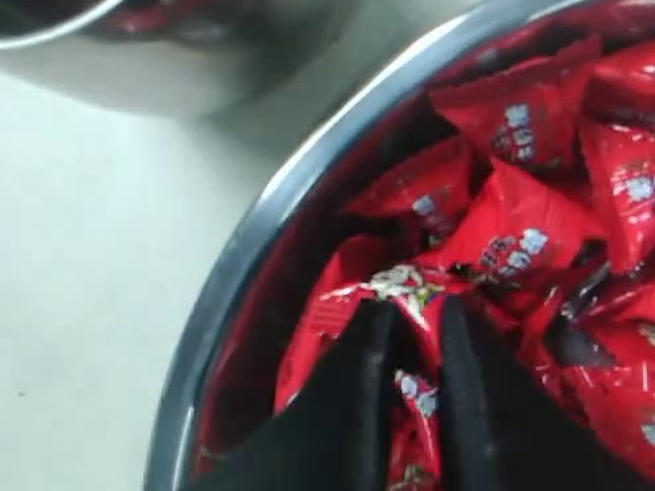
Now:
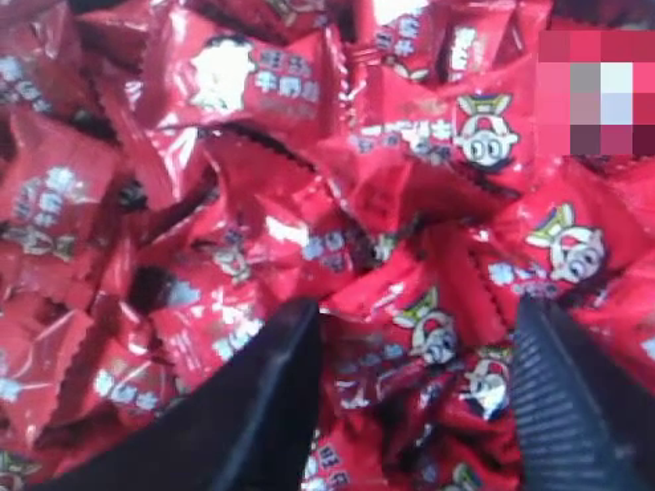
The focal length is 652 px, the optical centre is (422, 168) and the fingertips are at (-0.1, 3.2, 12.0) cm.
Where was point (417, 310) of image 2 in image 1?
out of view
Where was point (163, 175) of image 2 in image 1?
[626, 247]
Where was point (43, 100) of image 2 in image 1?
[530, 146]
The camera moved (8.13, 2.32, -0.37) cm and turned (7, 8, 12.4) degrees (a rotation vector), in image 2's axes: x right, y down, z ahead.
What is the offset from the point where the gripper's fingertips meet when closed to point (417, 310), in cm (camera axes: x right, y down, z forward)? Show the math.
Same point in image 1: out of view, so can't triangulate
Estimated depth: about 12.4 cm
Right of the camera = (x - centre x) * depth / focal length = (417 - 422) * 12.4 / 652 = -0.1 cm
Down from the camera = (y - centre y) * depth / focal length = (310 - 168) * 12.4 / 652 = 2.7 cm
From the fingertips = (right, down, depth) - fingertips = (-0.1, 2.7, 12.4) - (-0.1, 3.2, 12.0) = (0.0, -0.5, 0.4) cm
Is that point where the fingertips would close? maybe
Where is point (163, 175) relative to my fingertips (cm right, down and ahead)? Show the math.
Same point in image 1: (626, 247)
Lens distortion: small
With the camera's turn undone = (626, 247) rotated by (-7, -8, -12.4) degrees = (553, 289)
Parallax in x = 553 - 163 = 390 px
Pixels from centre = 553 - 422 = 131 px
Depth = (focal length * move right - pixels from centre * move ahead) / parallax = (652 * 8.13 - 131 * (-0.37)) / 390 = (5300.76 - (-48.47)) / 390 = 5349.23 / 390 = 13.7 cm
Right of the camera = (x - centre x) * depth / focal length = (163 - 422) * 13.7 / 652 = -5.4 cm
Down from the camera = (y - centre y) * depth / focal length = (175 - 168) * 13.7 / 652 = 0.1 cm
From the fingertips = (right, down, depth) - fingertips = (-5.4, 0.1, 13.7) - (-0.1, 3.2, 12.0) = (-5.3, -3.1, 1.7) cm
Is that point where the fingertips would close? no
